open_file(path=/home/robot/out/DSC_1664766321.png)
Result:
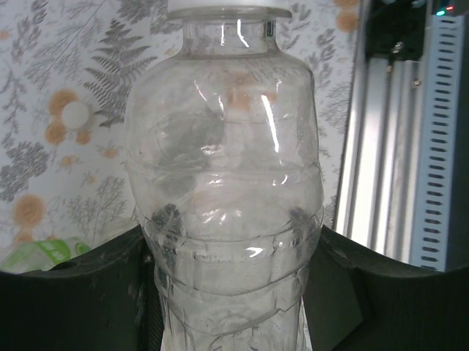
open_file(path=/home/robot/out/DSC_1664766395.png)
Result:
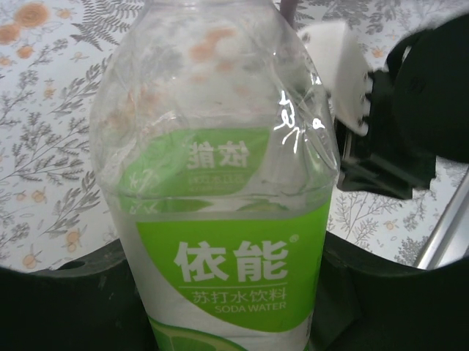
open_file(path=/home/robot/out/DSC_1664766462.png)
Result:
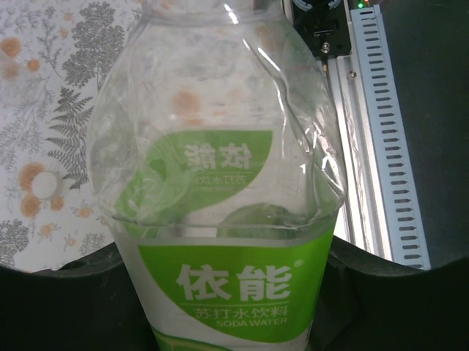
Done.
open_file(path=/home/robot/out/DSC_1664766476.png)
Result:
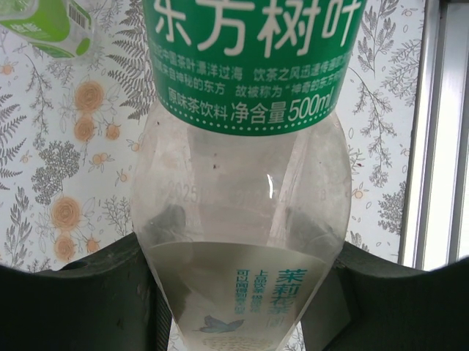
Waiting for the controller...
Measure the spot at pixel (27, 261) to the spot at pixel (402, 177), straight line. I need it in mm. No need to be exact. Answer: 447 mm
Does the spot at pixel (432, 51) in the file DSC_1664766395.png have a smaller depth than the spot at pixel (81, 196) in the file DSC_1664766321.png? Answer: yep
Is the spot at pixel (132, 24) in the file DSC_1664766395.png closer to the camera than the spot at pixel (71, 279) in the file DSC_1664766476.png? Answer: nope
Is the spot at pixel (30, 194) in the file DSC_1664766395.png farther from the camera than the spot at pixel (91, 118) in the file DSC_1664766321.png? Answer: nope
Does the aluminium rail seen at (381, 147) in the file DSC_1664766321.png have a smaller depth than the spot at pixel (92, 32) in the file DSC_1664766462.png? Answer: yep
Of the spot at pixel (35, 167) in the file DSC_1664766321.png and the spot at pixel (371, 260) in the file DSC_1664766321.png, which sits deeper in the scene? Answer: the spot at pixel (35, 167) in the file DSC_1664766321.png
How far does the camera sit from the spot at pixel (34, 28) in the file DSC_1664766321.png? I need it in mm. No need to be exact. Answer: 401 mm
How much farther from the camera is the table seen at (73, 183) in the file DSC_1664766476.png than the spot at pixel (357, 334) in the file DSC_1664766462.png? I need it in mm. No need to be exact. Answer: 288 mm
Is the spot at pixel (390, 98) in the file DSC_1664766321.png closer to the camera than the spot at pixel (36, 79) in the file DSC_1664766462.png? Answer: yep
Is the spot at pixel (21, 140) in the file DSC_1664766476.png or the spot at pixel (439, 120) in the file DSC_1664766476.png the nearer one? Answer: the spot at pixel (439, 120) in the file DSC_1664766476.png
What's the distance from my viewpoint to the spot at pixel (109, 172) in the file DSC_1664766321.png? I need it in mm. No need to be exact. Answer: 365 mm
